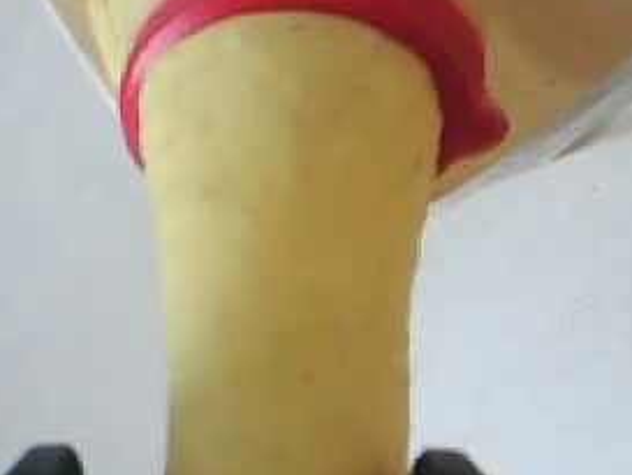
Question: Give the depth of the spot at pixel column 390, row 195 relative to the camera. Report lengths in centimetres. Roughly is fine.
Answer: roughly 12 cm

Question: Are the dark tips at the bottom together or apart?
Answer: Spread apart

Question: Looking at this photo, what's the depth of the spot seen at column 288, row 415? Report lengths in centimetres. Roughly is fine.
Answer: roughly 11 cm

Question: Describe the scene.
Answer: A smooth yellow object, slightly narrower toward the bottom, fills the middle of this close-up view, with a glossy red band curving around its upper end. Behind it at the top is a tan surface with a pale or clear edge, and the background is plain and whitish. Two dark gripper tips show at the bottom, one on each side of the yellow object.

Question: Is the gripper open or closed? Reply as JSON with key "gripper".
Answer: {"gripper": "open"}

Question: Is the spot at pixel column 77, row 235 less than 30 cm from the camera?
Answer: nope

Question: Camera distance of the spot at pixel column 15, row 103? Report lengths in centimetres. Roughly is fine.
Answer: roughly 44 cm

